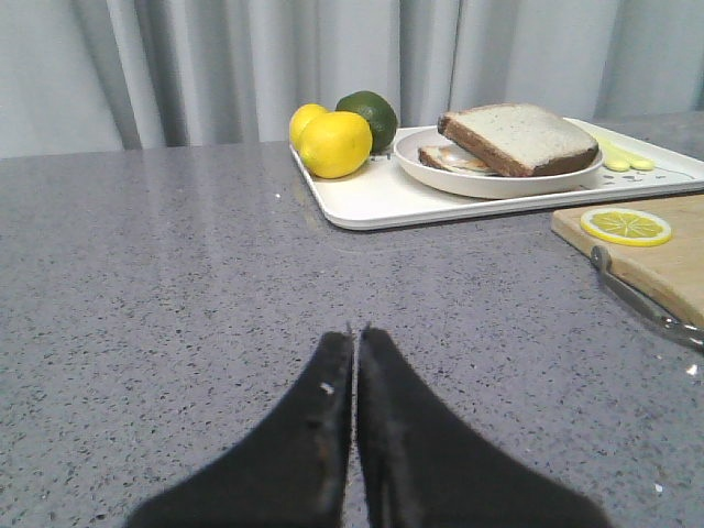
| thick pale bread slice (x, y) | (517,138) |
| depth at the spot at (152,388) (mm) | 266 |
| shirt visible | N |
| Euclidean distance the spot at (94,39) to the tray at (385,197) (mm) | 404 |
